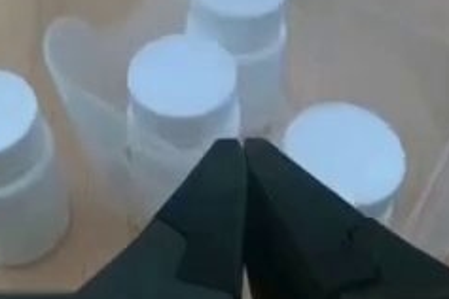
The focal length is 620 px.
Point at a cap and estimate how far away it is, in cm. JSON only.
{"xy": [341, 142], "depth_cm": 18.3}
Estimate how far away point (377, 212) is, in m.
0.175
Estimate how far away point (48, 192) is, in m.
0.214
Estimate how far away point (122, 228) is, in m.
0.243
